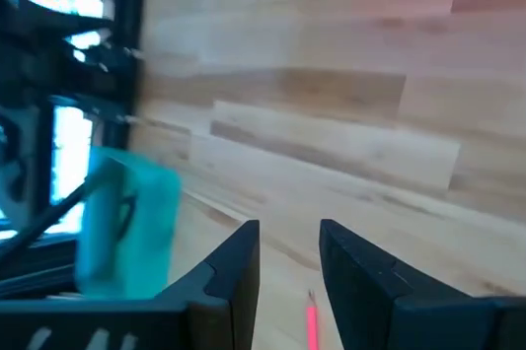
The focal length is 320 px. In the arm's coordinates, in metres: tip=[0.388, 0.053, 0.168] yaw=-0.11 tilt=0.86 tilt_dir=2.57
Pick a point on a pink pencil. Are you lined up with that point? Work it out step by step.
Pink pencil: at (312, 310)
Spot straight below the gripper: (450, 202)
Error right in the image: about -0.117 m
Error up in the image: about -0.113 m
Image right, in the arm's axes = (cos(yaw), sin(yaw)) = (cos(-0.11), sin(-0.11)) = (0.994, -0.110)
Image up, in the arm's axes = (-sin(yaw), cos(yaw)) = (0.110, 0.994)
Move = error right * image right + error up * image up = -0.117 * (0.994, -0.110) + (-0.113) * (0.110, 0.994) = (-0.129, -0.099) m
Goal = tip + move = (0.388, 0.053) + (-0.129, -0.099) = (0.259, -0.046) m
Distance to move = sqrt((-0.129)^2 + (-0.099)^2) = 0.163 m
Lined up (within 0.02 m)? 0.163 >= 0.02, so no
